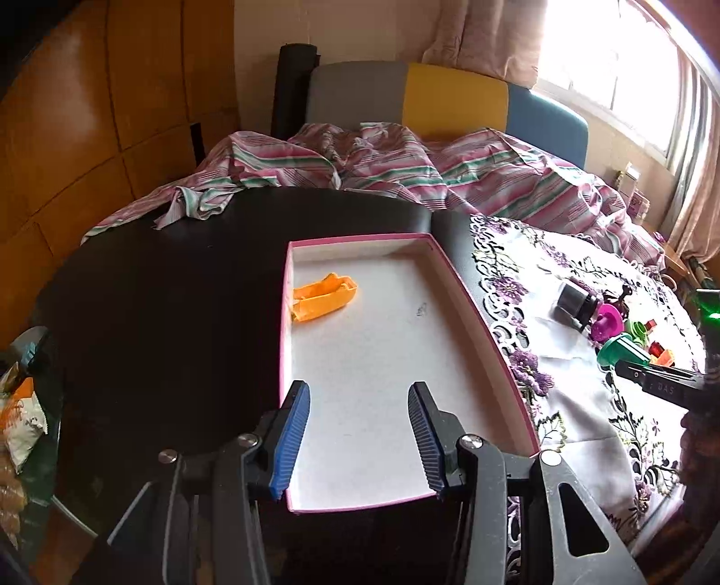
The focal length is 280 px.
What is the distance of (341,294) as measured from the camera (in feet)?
0.945

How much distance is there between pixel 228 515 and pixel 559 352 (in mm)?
360

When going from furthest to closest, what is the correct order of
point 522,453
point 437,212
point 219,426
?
1. point 437,212
2. point 219,426
3. point 522,453

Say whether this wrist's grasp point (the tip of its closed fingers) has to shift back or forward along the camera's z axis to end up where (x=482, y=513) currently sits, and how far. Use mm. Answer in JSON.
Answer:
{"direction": "back", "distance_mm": 84}

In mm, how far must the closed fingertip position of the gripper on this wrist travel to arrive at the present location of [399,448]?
107

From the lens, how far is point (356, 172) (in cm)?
65.9

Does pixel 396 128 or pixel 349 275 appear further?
pixel 396 128

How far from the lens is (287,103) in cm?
89.6

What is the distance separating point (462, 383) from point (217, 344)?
0.840 feet

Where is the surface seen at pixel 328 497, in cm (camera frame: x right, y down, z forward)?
(-2.2, 13.7, 17.3)

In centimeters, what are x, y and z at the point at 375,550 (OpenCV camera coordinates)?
(1.3, 17.4, 14.9)

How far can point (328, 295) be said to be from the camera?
0.281 metres

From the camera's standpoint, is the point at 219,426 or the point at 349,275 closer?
the point at 219,426

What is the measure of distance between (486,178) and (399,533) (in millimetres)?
792

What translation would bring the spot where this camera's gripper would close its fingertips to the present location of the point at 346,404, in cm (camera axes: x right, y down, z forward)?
(-0.9, 4.2, 9.8)

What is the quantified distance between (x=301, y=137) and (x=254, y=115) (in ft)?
1.799

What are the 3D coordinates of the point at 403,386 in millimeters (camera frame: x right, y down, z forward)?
(42, 65, 241)

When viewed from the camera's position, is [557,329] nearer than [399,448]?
No

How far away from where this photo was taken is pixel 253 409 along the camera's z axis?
0.227 meters

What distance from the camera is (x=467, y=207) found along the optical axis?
0.624 metres

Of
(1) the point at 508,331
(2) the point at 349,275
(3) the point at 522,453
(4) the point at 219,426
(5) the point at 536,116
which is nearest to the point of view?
(3) the point at 522,453

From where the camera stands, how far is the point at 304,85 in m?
0.837

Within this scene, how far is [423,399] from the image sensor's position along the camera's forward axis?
98 millimetres

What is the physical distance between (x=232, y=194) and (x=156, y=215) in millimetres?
213

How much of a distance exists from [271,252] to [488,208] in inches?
22.32

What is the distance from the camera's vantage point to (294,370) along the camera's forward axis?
0.819 ft

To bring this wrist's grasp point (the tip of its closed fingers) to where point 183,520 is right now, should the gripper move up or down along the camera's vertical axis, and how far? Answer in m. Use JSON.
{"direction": "down", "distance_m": 0.019}
